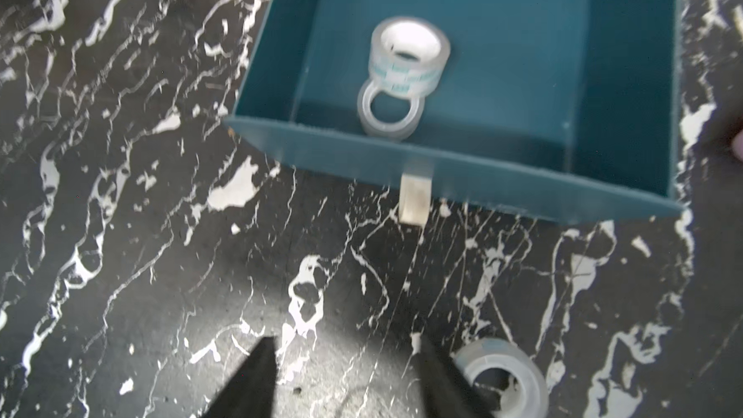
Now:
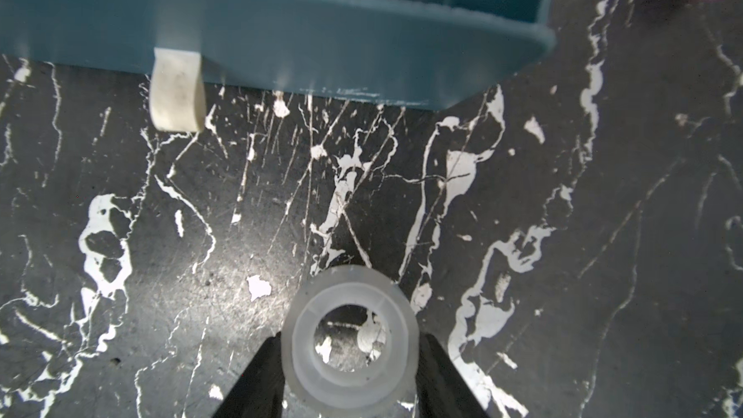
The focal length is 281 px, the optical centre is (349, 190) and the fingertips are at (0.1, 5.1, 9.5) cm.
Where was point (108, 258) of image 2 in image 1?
[307, 303]
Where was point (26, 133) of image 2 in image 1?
[268, 208]
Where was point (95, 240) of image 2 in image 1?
[300, 288]
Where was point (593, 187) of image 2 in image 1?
[698, 297]
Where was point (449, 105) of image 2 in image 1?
[572, 222]
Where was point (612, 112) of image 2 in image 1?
[704, 240]
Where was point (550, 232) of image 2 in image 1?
[666, 331]
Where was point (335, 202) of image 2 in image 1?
[483, 282]
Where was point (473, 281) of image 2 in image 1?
[601, 365]
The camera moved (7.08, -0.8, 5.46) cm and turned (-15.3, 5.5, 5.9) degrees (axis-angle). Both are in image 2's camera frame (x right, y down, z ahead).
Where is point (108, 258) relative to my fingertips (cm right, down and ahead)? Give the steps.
In image 1: (307, 303)
Lens distortion: small
Corrected for the turn = (307, 303) rotated by (15.3, -5.5, -5.9) degrees = (290, 229)
Shift in x = 290 − 108 = 182 px
Pixels from centre = 290 − 349 = -59 px
Depth = (focal length × move right − pixels from centre × move ahead) ÷ shift = (281 × 7.08 − (-59) × 5.46) ÷ 182 = (1989.48 − (-322.14)) ÷ 182 = 2311.62 ÷ 182 = 12.7 cm
Right of the camera ≈ -10.9 cm
Down from the camera ≈ 2.9 cm
Offset = (right, down, depth) − fingertips = (-10.9, 2.9, 12.7) − (0.1, 5.1, 9.5) = (-11.0, -2.2, 3.2) cm
Would the fingertips close on that exact spot? no
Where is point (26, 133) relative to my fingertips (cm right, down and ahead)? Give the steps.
In image 1: (268, 208)
Lens distortion: small
Corrected for the turn = (268, 208) rotated by (15.3, -5.5, -5.9) degrees = (235, 142)
Shift in x = 235 − 26 = 209 px
Pixels from centre = 235 − 349 = -114 px
Depth = (focal length × move right − pixels from centre × move ahead) ÷ shift = (281 × 7.08 − (-114) × 5.46) ÷ 209 = (1989.48 − (-622.44)) ÷ 209 = 2611.92 ÷ 209 = 12.5 cm
Right of the camera = (x − centre x) × depth ÷ focal length = (26 − 349) × 12.5 ÷ 281 = -14.4 cm
Down from the camera = (y − centre y) × depth ÷ focal length = (133 − 190) × 12.5 ÷ 281 = -2.5 cm
Offset = (right, down, depth) − fingertips = (-14.4, -2.5, 12.5) − (0.1, 5.1, 9.5) = (-14.5, -7.6, 3.0) cm
Would the fingertips close on that exact spot? no
